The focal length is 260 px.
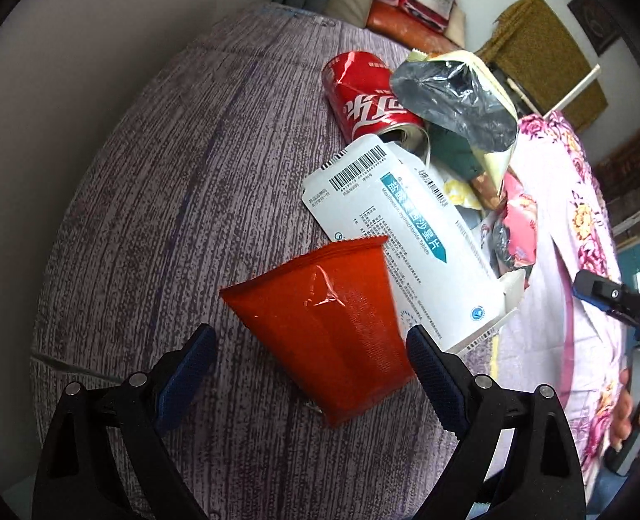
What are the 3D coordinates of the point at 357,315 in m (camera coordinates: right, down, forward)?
(0.016, 0.024, 0.107)

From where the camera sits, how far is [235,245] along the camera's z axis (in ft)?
0.433

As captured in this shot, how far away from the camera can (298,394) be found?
0.391 ft

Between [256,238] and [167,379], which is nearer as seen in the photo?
[167,379]

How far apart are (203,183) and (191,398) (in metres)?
0.114

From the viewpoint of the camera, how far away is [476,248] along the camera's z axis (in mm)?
134

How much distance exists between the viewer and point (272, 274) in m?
0.101

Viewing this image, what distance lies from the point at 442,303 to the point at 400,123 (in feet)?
0.357

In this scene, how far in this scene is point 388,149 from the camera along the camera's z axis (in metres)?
0.136

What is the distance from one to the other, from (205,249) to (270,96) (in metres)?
0.138

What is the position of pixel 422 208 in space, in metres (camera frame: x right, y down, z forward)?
(0.057, -0.029, 0.133)

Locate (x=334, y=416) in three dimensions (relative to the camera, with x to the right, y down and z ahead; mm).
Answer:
(8, 74, 105)

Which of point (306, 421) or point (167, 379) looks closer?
point (167, 379)

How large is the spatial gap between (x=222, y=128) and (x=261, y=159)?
3.9 centimetres

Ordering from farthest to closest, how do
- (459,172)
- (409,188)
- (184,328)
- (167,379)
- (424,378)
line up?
(459,172) > (409,188) > (184,328) > (424,378) > (167,379)

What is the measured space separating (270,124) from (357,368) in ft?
0.535

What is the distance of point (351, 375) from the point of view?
0.342ft

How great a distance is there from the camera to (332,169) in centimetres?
14.5

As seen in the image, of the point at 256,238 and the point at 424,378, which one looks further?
the point at 256,238

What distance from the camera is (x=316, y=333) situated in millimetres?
101

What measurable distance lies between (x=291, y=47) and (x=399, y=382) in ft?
1.036

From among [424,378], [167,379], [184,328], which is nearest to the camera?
[167,379]

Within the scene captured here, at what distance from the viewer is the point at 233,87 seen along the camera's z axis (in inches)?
6.53
